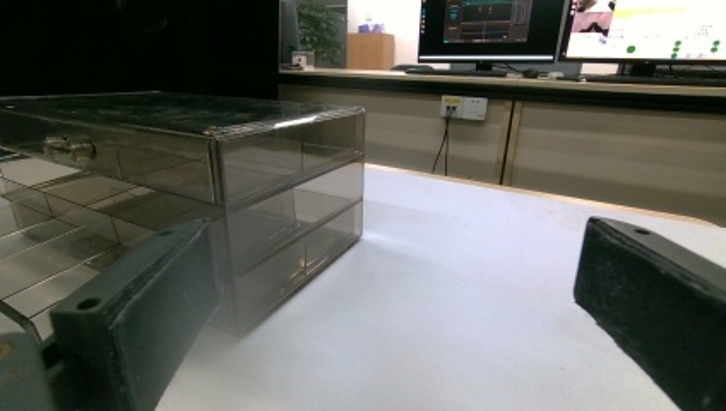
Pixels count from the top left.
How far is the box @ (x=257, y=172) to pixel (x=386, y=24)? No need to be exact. 66 in
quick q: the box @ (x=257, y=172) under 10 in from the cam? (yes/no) yes
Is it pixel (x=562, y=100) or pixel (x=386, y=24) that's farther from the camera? pixel (x=386, y=24)
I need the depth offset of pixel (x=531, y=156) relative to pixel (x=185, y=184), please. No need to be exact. 34 in
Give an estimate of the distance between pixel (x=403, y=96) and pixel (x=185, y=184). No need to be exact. 41 in
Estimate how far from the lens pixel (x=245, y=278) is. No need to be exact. 8 in
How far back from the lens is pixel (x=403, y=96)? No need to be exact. 46 in
